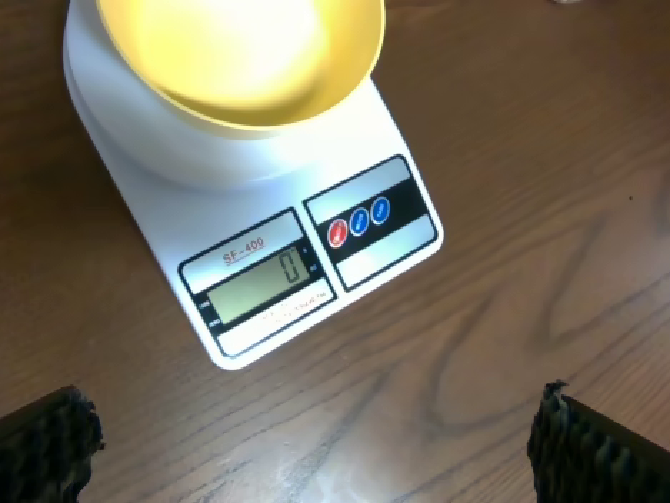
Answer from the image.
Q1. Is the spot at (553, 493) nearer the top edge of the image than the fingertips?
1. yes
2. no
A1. 2

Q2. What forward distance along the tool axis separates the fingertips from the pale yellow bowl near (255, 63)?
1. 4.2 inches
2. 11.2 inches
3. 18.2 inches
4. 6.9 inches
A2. 4

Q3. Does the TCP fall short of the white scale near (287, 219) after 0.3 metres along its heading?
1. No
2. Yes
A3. 1

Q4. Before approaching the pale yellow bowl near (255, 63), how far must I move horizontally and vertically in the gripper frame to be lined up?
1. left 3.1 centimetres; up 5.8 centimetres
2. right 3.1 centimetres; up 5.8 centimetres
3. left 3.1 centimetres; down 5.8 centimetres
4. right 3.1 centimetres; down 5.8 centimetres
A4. 1

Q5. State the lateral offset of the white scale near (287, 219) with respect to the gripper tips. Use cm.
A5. Left 1.6 centimetres

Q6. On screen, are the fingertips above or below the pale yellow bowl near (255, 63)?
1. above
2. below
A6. 2

